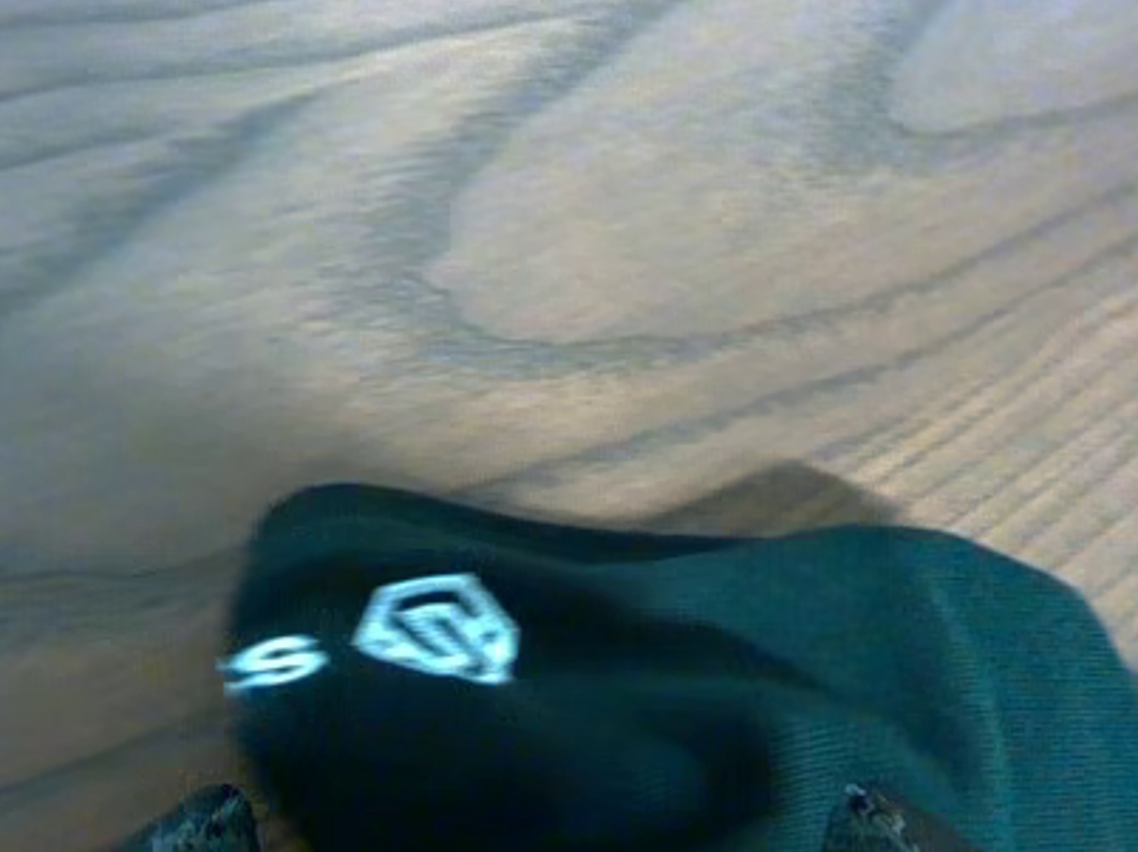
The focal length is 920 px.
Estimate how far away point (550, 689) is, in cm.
11.7
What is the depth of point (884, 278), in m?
0.178
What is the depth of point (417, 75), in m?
0.161
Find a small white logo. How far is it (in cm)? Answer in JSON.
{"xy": [437, 629], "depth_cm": 11.4}
